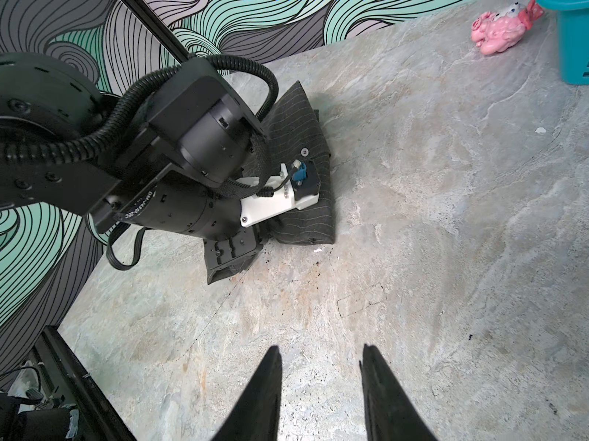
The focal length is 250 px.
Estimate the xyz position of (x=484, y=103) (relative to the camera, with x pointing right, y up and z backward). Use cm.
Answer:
(23.1, 13.4, -27.8)

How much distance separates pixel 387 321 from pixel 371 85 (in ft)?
1.124

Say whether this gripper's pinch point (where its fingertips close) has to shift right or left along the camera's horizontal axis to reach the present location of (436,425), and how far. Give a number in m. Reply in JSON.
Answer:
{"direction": "right", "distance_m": 0.105}

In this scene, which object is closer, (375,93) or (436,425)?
(436,425)

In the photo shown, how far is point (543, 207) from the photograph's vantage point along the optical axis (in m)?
0.207

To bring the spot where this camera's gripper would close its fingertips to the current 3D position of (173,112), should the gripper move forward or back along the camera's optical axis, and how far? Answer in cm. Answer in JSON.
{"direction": "forward", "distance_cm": 7.3}

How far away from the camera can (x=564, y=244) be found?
189 millimetres

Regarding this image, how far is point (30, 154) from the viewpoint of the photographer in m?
0.142

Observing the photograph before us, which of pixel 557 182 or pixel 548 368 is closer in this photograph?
pixel 548 368

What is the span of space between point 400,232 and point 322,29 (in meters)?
0.479

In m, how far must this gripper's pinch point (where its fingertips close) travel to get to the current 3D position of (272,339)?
0.227

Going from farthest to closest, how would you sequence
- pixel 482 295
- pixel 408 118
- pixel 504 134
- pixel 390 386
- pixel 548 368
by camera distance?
pixel 408 118 → pixel 504 134 → pixel 482 295 → pixel 548 368 → pixel 390 386

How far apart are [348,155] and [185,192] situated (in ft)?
0.772

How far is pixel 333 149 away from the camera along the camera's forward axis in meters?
0.383

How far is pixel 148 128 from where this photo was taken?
0.544 ft

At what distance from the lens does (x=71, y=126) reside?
149mm

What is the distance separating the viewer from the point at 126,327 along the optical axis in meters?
0.472

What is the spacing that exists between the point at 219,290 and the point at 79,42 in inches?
25.66

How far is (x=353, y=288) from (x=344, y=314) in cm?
2.7

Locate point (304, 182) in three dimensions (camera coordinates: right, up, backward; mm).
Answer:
(13, 41, -279)

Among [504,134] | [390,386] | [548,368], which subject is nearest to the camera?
[390,386]

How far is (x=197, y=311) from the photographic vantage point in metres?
0.394

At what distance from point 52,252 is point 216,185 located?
66.0 cm

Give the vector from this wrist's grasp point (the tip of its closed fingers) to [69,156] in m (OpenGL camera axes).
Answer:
(-0.131, 0.082, -0.054)

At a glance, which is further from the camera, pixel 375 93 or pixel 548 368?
pixel 375 93

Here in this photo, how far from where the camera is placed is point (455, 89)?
0.309 m

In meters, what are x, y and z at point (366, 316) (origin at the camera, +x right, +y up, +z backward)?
(0.076, -0.094, -0.254)
